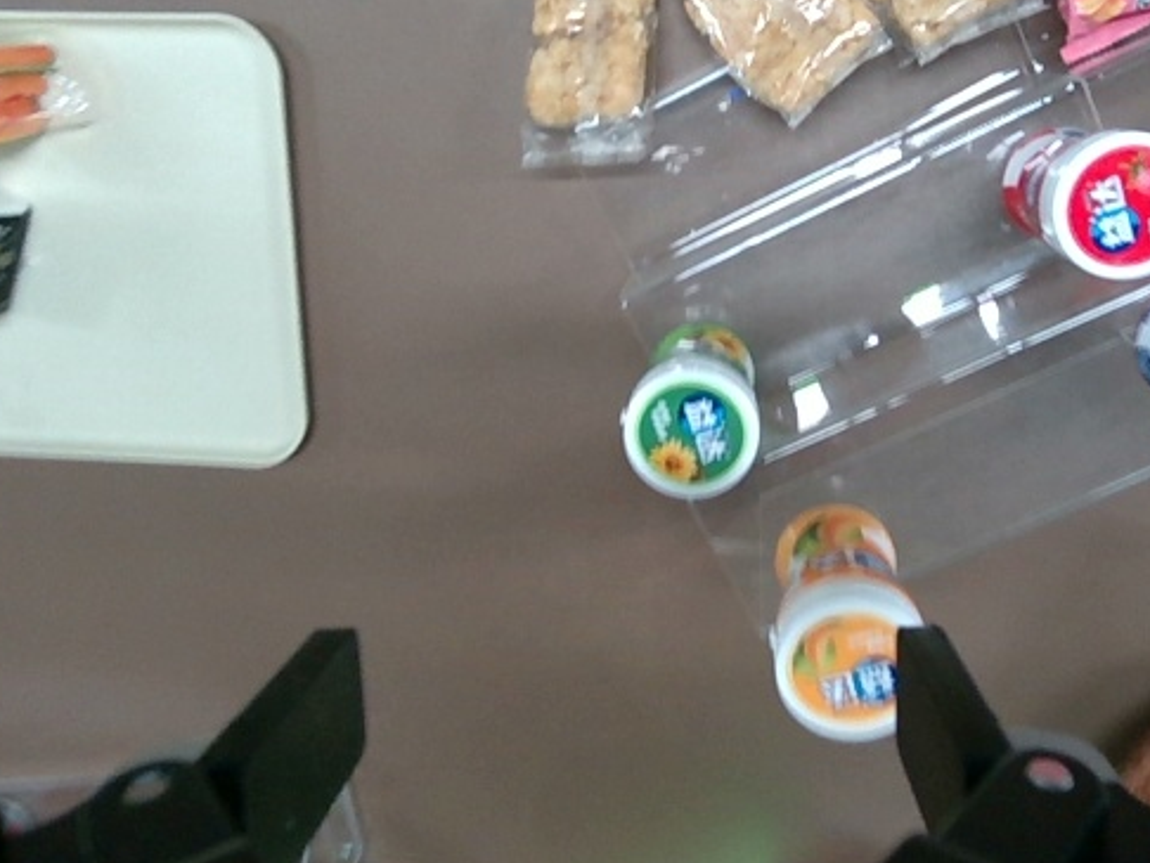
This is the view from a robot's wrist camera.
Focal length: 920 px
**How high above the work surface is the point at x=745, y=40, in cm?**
About 3.4 cm.

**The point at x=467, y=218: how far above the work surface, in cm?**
About 0.0 cm.

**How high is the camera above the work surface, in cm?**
About 51.8 cm.

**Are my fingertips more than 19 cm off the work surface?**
Yep.

